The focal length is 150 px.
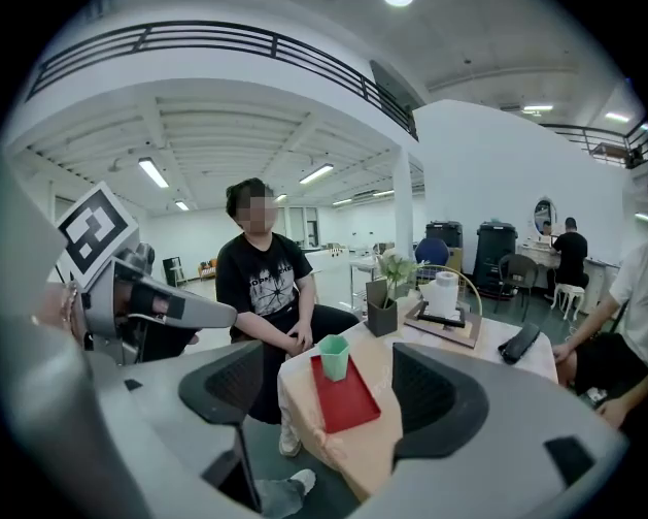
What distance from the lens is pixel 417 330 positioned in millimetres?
421

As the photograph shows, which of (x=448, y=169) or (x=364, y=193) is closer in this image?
(x=448, y=169)

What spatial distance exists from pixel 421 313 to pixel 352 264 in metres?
1.806

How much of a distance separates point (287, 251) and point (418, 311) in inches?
24.99

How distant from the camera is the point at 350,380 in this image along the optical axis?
28.6 centimetres

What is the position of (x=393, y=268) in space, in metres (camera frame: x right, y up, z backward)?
(0.235, -0.031, -0.500)

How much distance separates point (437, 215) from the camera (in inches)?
93.82

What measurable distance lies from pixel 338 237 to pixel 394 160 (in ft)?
11.294

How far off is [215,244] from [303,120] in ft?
13.943

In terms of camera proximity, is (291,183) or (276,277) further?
(291,183)

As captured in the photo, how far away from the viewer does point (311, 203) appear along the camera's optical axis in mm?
5097

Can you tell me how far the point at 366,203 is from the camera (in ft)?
17.011

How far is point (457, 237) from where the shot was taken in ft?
6.053

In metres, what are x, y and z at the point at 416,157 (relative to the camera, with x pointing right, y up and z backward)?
(1.740, 1.943, -2.379)

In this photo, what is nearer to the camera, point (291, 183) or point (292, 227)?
point (291, 183)

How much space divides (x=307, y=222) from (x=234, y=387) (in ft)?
17.236

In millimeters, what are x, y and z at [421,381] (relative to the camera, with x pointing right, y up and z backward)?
(43, -54, -51)

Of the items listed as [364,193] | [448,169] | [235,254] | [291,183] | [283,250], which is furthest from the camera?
[364,193]

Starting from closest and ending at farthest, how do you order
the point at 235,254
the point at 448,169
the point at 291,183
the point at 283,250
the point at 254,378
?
the point at 254,378 → the point at 235,254 → the point at 283,250 → the point at 448,169 → the point at 291,183

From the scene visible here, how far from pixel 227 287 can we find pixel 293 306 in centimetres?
32.3

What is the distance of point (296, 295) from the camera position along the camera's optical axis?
783mm

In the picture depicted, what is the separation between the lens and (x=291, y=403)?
0.253 meters

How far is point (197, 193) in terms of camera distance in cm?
315.1
